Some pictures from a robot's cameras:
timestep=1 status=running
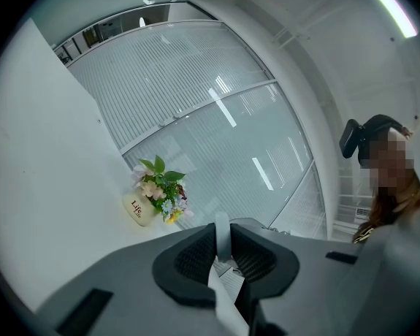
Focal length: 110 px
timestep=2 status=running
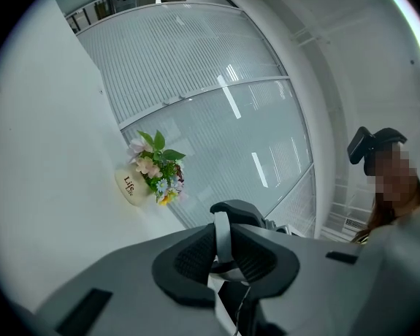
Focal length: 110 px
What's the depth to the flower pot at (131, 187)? 269 mm
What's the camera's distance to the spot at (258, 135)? 747 mm
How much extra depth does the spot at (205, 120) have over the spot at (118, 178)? 356 mm
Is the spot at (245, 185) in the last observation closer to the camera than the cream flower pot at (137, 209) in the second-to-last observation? no
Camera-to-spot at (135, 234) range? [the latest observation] 213 mm
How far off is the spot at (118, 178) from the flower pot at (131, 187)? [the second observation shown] 47 mm
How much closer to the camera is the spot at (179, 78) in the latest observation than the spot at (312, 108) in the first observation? 615 mm
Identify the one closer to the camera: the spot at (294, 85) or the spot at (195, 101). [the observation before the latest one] the spot at (195, 101)
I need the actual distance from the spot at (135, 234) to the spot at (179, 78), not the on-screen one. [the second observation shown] 757 mm
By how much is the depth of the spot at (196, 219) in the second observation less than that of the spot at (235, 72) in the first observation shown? 120 mm
